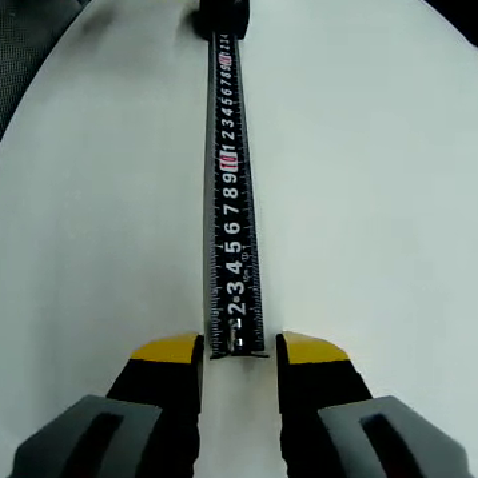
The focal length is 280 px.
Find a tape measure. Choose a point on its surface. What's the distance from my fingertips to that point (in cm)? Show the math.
Where the fingertips would meet: at (239, 331), depth ≈ 12.5 cm
Tape measure: at (236, 327), depth ≈ 11.7 cm
Forward = object depth - fingertip depth = 11.7 - 12.5 = -0.8 cm
Right of the fingertips ≈ -0.1 cm
Down from the fingertips ≈ -0.6 cm
Straight-line distance = sqrt(forward^2 + right^2 + down^2) = sqrt((-0.8)^2 + (-0.1)^2 + (-0.6)^2) = 1.0 cm
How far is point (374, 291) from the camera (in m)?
0.14
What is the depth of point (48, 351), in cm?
12.0
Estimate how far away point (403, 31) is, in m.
0.26
